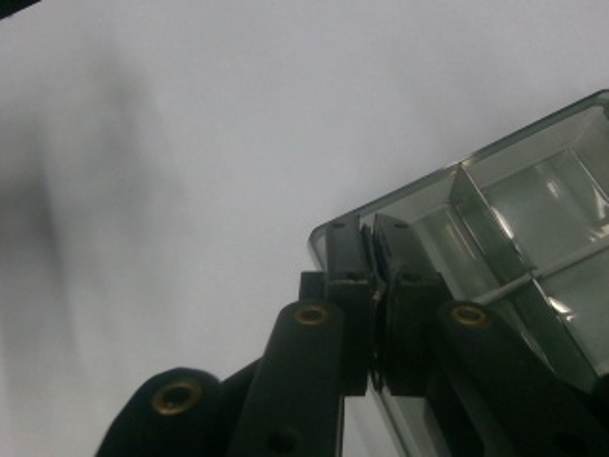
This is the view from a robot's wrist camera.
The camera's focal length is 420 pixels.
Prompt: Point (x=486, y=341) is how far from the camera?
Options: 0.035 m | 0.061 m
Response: 0.061 m

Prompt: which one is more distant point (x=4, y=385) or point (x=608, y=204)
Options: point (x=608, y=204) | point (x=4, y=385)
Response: point (x=4, y=385)

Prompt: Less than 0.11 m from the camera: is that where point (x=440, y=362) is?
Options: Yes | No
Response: Yes

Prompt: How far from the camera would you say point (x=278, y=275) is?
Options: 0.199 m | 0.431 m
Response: 0.199 m

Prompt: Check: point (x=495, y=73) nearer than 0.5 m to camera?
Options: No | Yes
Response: Yes

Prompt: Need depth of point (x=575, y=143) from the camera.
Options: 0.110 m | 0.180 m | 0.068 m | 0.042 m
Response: 0.180 m

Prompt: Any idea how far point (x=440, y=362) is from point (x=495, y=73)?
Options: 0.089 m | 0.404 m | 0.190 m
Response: 0.190 m

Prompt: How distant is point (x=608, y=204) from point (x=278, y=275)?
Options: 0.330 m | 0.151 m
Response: 0.151 m

